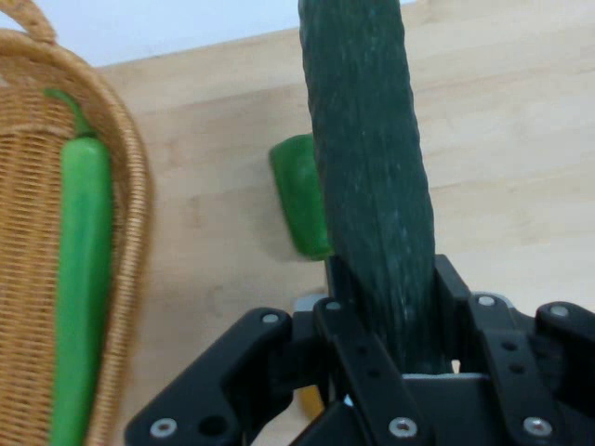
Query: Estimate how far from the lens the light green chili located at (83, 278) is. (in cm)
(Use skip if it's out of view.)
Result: 35.5 cm
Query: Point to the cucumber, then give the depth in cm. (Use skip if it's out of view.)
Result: (372, 186), 17.5 cm
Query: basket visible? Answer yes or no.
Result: yes
